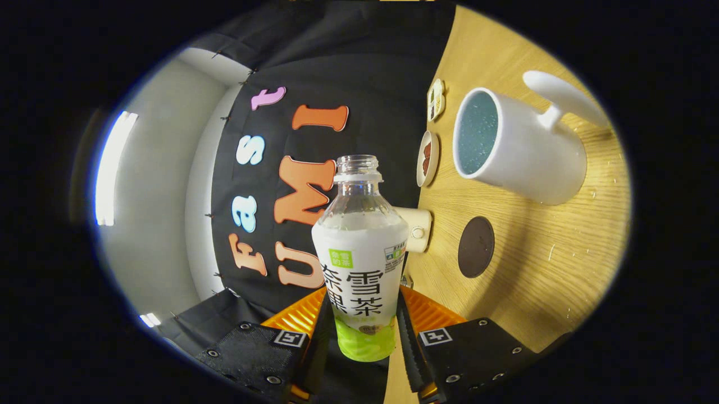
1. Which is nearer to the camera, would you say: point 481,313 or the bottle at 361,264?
The bottle at 361,264
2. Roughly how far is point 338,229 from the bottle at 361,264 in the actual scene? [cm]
2.4 cm
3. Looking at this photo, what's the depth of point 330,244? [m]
0.091 m
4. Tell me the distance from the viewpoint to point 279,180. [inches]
30.9 in
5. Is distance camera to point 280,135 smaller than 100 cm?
Yes
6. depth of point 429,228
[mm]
402 mm
